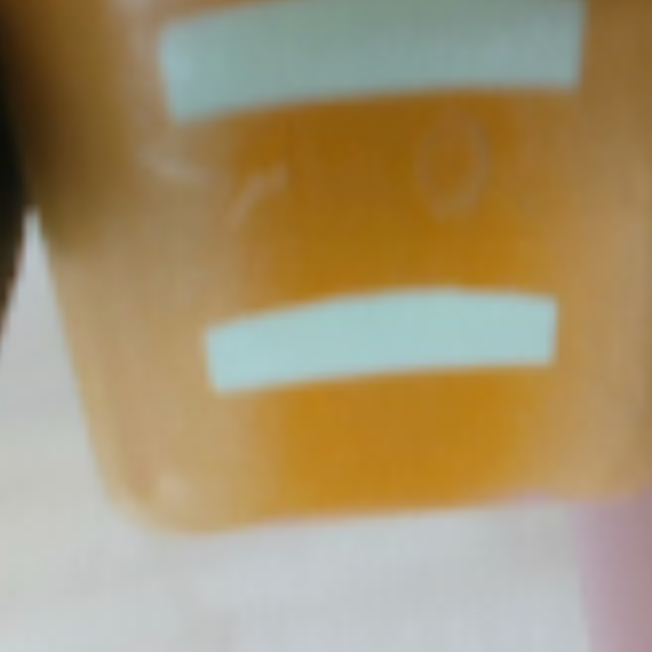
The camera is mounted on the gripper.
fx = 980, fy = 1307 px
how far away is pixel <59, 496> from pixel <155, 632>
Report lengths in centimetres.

~4.3 cm

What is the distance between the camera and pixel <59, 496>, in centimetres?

~20.3 cm

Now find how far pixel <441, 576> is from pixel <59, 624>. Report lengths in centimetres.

~8.7 cm

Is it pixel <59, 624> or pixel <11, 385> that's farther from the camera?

pixel <59, 624>

